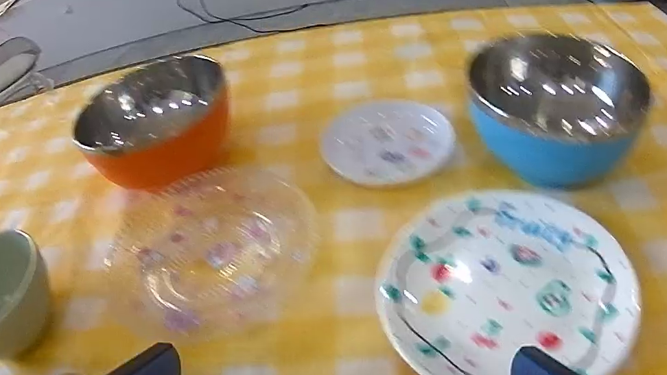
A crop window starts centred on the image; to bring it closer to the blue bowl seen at <559, 107>, should it slide left or right?
Right.

Seen through the front of a slide of this image, which side holds the floral plate seen at <490, 274>, right or left?
Right.

